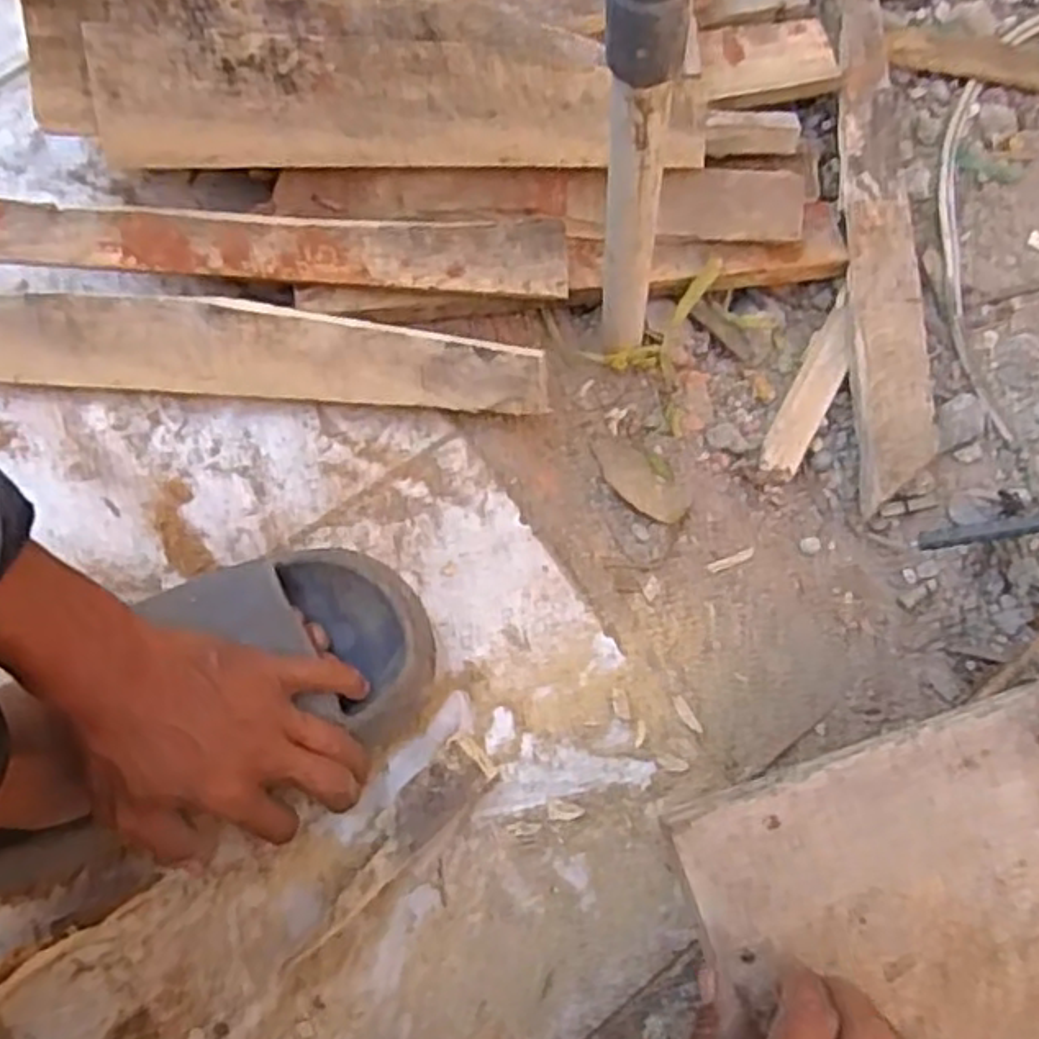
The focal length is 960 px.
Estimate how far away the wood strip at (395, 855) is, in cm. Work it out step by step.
Edge pixels: (484, 752), (286, 964)
Actual size ≈ 15.3 cm
Apparent size = √((484 - 286)² + (964 - 752)²) = 290 px
Distance = focal length × actual size / apparent size = 960 × 15.3 / 290 = 50.6 cm
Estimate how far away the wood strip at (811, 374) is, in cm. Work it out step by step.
Edge pixels: (847, 294), (761, 476)
Actual size ≈ 13.1 cm
Apparent size = √((847 - 761)² + (476 - 294)²) = 201 px
Distance = focal length × actual size / apparent size = 960 × 13.1 / 201 = 62.6 cm
